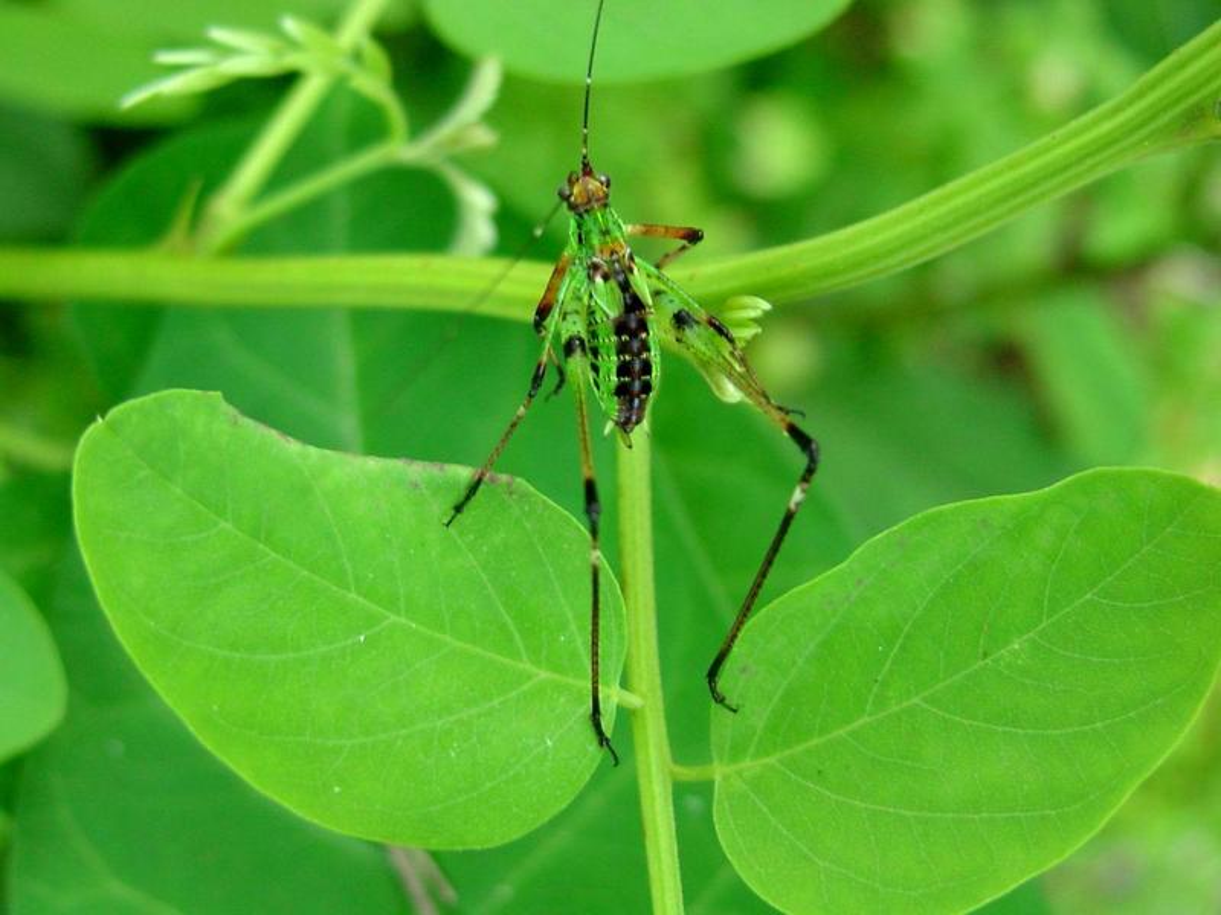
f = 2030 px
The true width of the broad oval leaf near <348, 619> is 22 millimetres.
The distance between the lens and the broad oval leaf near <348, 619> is 122 millimetres.
